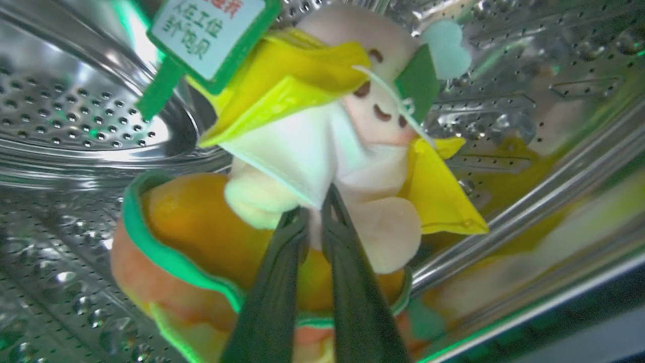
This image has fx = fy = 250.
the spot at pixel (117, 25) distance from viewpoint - 211 mm
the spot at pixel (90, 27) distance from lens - 204 mm
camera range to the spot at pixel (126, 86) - 253 mm
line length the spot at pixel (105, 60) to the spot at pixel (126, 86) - 31 mm
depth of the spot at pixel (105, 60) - 228 mm
